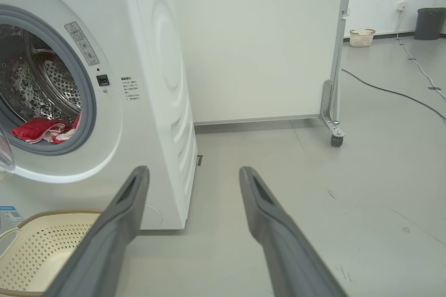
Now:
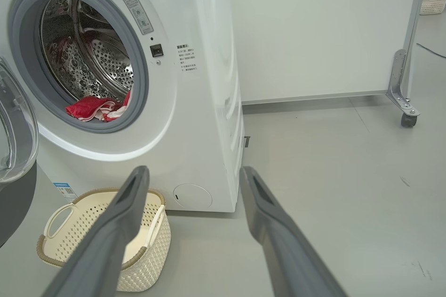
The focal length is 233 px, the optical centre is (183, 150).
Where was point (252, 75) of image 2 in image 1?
[204, 98]
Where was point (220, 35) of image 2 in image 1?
[166, 66]
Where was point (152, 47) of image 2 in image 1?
[98, 77]
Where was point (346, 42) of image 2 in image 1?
[283, 72]
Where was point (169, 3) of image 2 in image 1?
[112, 40]
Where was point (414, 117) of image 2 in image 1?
[341, 138]
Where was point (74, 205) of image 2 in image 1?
[19, 229]
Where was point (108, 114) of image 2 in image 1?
[57, 137]
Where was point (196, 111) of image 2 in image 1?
[142, 136]
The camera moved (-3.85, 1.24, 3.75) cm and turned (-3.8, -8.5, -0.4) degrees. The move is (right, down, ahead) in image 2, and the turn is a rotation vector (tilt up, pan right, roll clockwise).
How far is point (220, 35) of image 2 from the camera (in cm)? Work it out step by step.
In image 1: (166, 66)
Lens distortion: small
Corrected for the turn = (166, 66) rotated by (3.8, 8.5, 0.4) degrees = (201, 48)
Parallax in x = 201 - 220 = -19 px
Pixels from centre = 201 - 183 = 18 px
Depth = (focal length * move right - pixels from centre * move ahead) / parallax = (233 * (-3.85) - 18 * 3.75) / (-19) = (-897.05 - 67.5) / (-19) = -964.55 / (-19) = 50.8 cm
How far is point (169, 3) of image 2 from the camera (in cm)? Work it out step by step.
In image 1: (112, 40)
Lens distortion: small
Corrected for the turn = (112, 40) rotated by (3.8, 8.5, 0.4) degrees = (147, 24)
Parallax in x = 147 - 169 = -22 px
Pixels from centre = 147 - 183 = -36 px
Depth = (focal length * move right - pixels from centre * move ahead) / parallax = (233 * (-3.85) - (-36) * 3.75) / (-22) = (-897.05 - (-135)) / (-22) = -762.05 / (-22) = 34.6 cm
